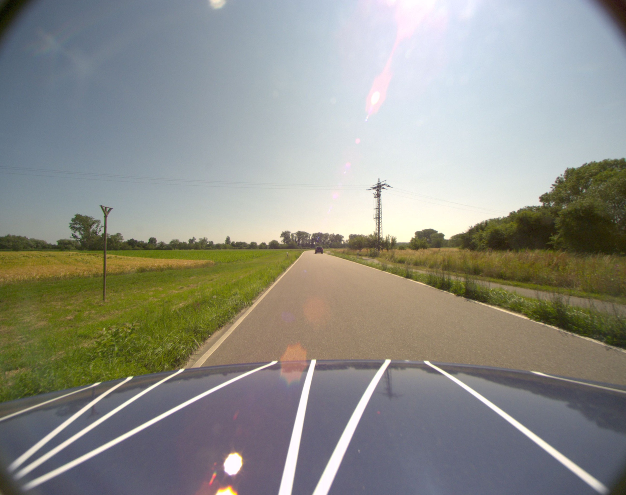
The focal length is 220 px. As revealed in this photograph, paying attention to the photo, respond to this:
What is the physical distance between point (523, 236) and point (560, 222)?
9.45m

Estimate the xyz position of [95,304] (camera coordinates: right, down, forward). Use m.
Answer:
(-9.08, 2.25, 9.12)

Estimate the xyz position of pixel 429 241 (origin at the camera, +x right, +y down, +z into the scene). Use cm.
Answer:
(3179, -228, 6092)

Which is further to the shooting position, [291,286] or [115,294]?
[115,294]

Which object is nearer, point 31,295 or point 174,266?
point 31,295

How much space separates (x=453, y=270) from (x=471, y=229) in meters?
50.9

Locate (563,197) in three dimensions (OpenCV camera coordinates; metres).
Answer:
(46.35, -9.74, 40.91)

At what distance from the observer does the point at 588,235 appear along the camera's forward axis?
28659mm

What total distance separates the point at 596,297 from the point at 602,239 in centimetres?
3523

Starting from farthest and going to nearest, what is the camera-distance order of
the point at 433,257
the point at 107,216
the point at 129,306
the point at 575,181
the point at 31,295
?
the point at 575,181, the point at 433,257, the point at 31,295, the point at 107,216, the point at 129,306

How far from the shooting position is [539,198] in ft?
150

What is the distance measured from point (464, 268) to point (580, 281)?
223 inches

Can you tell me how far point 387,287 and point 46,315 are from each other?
12738 millimetres

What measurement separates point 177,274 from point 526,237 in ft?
174

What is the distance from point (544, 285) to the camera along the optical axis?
28.0 ft

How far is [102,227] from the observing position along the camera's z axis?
895cm

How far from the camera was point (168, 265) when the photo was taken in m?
20.4

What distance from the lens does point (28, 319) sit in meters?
7.67

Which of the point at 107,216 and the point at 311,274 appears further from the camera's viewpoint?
the point at 311,274

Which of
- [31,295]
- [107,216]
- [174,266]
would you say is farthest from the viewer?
[174,266]

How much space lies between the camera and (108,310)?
7.86 m

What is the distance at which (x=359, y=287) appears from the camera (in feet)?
28.5

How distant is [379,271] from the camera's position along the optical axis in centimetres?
1435
